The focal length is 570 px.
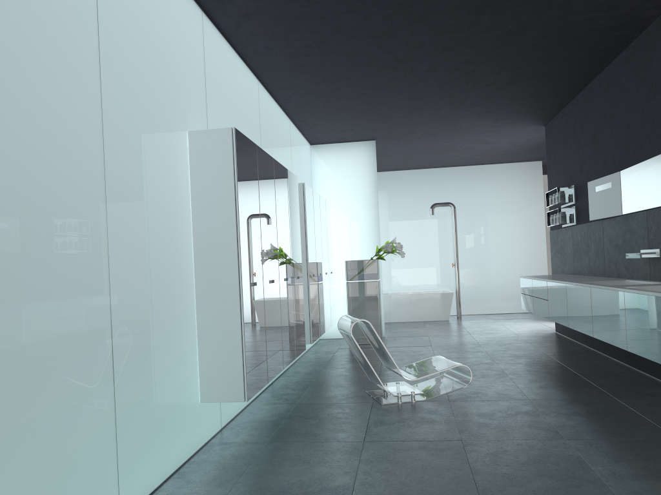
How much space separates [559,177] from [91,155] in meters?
8.42

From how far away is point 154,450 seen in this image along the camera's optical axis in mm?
3781

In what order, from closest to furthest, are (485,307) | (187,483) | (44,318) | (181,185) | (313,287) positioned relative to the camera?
(44,318), (187,483), (181,185), (313,287), (485,307)

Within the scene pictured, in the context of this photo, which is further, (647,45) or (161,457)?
(647,45)

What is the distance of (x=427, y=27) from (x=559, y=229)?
208 inches

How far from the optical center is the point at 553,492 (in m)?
3.41

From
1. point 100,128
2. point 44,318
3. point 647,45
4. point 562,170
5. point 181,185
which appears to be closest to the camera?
point 44,318

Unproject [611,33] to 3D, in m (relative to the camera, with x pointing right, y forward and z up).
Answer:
(3.04, 6.19, 2.45)

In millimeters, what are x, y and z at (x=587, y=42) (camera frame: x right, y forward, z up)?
(2877, 6417, 2445)

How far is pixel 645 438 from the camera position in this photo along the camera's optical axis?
4318 millimetres

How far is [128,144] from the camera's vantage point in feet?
11.9

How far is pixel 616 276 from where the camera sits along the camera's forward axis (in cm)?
730

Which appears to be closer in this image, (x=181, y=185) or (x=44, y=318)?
(x=44, y=318)

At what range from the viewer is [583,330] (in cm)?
638

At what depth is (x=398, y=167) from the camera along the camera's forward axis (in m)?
14.2

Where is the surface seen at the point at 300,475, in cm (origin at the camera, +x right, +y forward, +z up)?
(-20, 389, -147)

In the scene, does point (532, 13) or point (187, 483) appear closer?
point (187, 483)

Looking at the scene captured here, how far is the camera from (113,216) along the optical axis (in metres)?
3.40

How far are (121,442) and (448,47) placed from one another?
5.23 metres

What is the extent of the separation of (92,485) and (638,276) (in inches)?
239

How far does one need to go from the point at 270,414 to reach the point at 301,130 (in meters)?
5.74

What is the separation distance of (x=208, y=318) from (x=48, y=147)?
2.13 meters

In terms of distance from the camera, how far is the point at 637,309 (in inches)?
191
